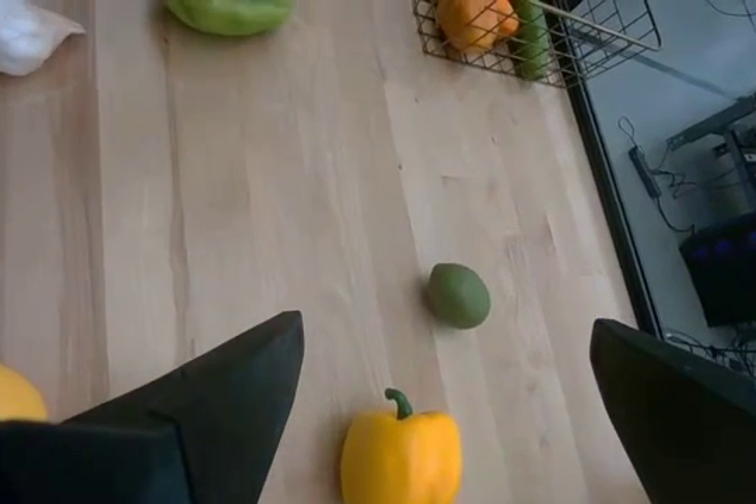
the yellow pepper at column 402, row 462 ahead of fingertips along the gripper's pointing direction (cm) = 11.5
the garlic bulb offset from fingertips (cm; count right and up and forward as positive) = [-23.8, 8.3, 18.9]
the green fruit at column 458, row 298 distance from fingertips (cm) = 26.3
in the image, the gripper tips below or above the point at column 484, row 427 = above
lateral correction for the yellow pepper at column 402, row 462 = left
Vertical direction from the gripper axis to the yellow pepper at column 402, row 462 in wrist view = down
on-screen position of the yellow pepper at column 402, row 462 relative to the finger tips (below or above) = below
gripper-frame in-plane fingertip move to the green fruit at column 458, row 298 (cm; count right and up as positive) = [2.7, -10.8]
